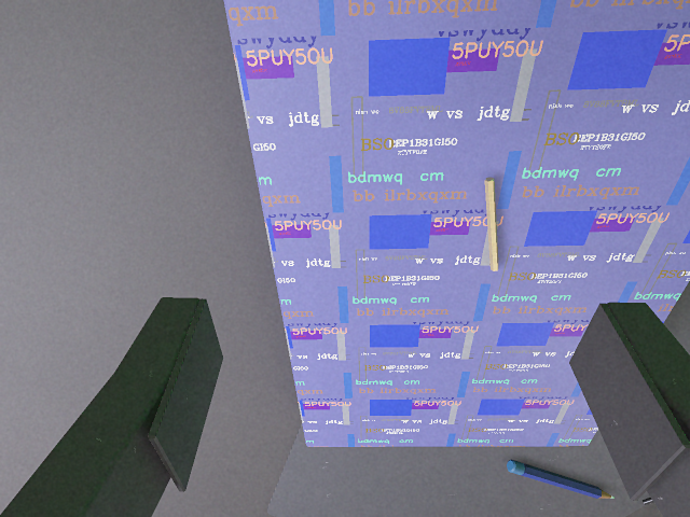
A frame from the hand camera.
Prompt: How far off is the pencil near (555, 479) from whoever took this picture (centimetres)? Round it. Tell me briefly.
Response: Depth: 33 cm.

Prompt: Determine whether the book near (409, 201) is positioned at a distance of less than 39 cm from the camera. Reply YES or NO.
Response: YES

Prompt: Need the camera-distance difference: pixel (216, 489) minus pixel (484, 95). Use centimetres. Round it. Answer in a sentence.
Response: Pixel (216, 489) is farther by 23 cm.

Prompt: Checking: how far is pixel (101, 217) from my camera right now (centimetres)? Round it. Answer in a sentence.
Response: The depth is 19 cm.

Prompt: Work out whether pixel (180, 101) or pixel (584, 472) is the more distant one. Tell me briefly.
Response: pixel (584, 472)

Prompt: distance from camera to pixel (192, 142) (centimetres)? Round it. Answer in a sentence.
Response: I'd estimate 17 cm.

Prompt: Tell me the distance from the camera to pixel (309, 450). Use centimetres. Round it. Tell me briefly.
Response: Approximately 32 cm.

